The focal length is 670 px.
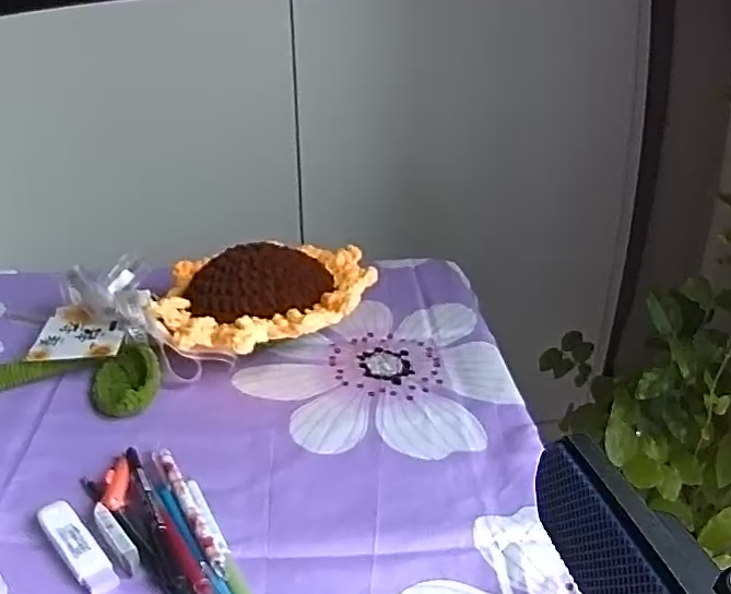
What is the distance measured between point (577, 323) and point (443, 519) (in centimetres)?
75.8

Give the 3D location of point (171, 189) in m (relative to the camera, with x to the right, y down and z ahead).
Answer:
(-0.273, -0.151, 0.914)

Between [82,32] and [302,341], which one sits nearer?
[302,341]

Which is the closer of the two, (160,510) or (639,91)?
(160,510)

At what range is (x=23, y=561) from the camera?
376mm

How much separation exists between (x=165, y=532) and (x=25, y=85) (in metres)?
0.693

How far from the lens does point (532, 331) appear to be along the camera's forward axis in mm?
1117

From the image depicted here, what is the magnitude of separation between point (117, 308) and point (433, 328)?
0.977ft

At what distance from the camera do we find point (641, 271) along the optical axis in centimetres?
109.6

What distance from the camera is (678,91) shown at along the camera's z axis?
93.2 cm

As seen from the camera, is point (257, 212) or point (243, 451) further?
point (257, 212)

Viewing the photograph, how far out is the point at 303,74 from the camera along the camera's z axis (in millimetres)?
864

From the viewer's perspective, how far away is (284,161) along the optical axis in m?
0.918

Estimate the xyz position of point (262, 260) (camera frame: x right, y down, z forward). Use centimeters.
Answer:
(-9.0, -3.2, 58.9)

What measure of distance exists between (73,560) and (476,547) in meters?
0.254

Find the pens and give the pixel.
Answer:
(173, 537)

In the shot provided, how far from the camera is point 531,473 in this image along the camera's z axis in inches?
18.69

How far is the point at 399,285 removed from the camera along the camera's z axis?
0.726 meters
